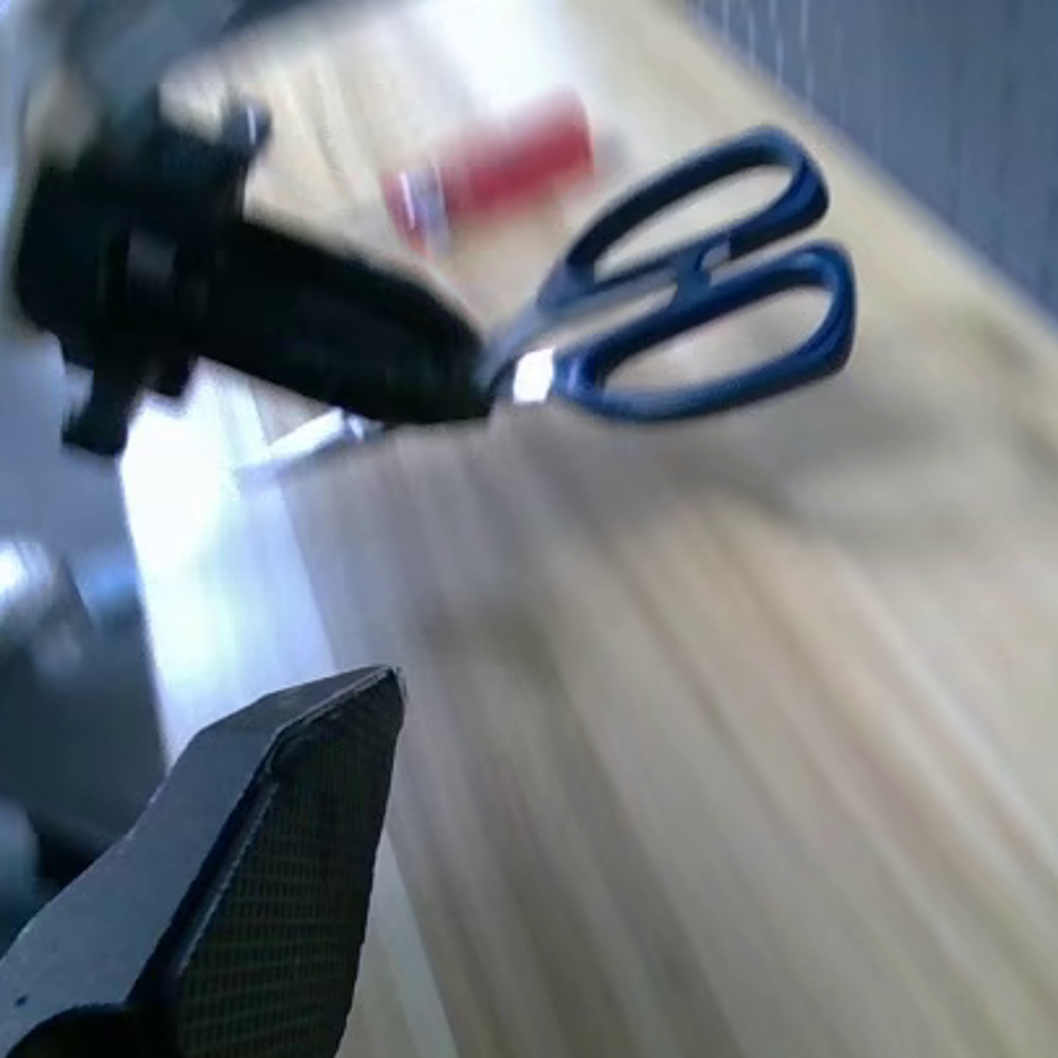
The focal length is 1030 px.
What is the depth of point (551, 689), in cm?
26.8
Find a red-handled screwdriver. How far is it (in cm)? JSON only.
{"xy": [493, 157], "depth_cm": 42.0}
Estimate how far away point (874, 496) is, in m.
0.282
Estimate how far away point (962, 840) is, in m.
0.224
